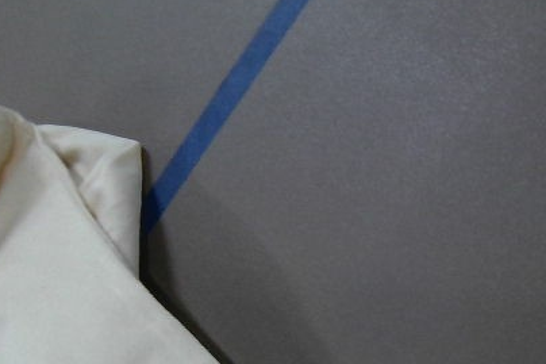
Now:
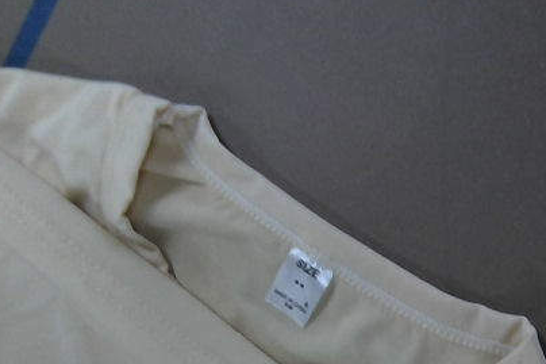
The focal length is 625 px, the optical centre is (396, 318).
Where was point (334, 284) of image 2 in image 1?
out of view
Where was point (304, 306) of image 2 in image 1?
out of view
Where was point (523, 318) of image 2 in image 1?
out of view
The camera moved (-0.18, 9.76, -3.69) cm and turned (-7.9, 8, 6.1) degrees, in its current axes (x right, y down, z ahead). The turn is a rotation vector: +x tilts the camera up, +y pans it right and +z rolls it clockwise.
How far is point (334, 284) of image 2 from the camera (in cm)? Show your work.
Match in image 1: out of view, so can't triangulate
Depth by eye ≈ 24.5 cm
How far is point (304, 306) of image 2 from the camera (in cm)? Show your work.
Match in image 1: out of view, so can't triangulate
Depth by eye ≈ 25.0 cm
